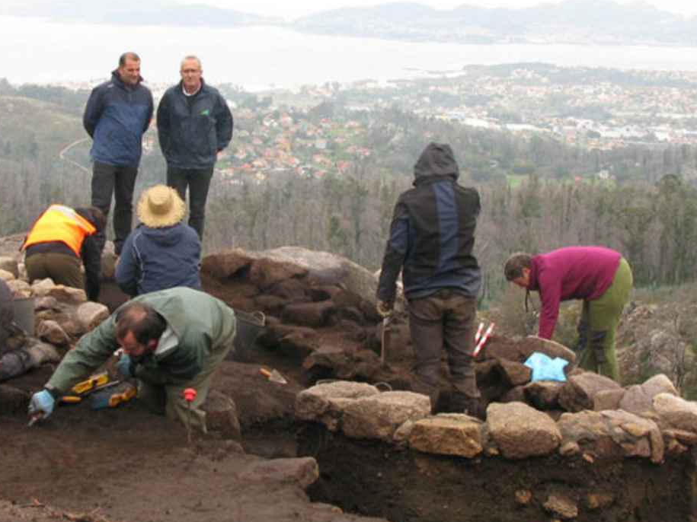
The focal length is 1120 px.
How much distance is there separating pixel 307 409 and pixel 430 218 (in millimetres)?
1943

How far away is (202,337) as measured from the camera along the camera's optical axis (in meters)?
8.09

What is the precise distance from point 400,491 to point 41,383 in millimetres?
3199

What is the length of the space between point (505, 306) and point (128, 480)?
1476 inches

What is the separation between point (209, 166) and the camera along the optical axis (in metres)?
13.5

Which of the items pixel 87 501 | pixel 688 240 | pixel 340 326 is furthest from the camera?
pixel 688 240

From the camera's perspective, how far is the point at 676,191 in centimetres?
6684

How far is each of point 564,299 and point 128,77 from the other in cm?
562

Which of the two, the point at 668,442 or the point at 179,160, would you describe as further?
the point at 179,160

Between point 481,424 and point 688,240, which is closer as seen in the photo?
point 481,424

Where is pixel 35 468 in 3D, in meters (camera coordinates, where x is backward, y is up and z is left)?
(-7.84, -1.47, 2.22)

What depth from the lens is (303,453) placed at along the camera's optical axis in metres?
9.49

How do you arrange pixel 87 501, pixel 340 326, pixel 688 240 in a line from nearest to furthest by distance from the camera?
1. pixel 87 501
2. pixel 340 326
3. pixel 688 240

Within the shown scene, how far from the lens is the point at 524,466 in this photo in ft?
28.9

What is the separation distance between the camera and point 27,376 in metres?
9.59

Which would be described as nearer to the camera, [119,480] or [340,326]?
[119,480]

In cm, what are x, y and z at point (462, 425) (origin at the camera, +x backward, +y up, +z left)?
(-875, -129, -89)

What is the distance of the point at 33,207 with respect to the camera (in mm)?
68453

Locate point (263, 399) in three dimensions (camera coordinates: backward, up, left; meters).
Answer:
(-9.84, -1.22, 0.75)

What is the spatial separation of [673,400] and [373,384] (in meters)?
2.85

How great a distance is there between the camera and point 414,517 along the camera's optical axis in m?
8.84

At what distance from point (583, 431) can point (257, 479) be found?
2755mm

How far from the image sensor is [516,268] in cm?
1215
